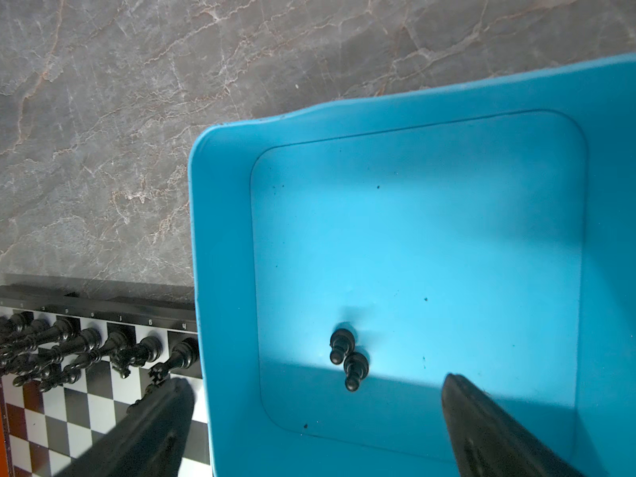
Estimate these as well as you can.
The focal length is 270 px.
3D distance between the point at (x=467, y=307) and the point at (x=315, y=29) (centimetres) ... 17.8
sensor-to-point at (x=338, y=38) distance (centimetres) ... 16.0
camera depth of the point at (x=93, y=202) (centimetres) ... 23.2
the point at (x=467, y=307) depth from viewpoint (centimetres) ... 15.0
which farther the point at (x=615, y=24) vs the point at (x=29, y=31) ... point at (x=29, y=31)
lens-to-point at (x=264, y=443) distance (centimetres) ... 17.3
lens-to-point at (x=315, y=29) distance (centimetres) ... 16.4
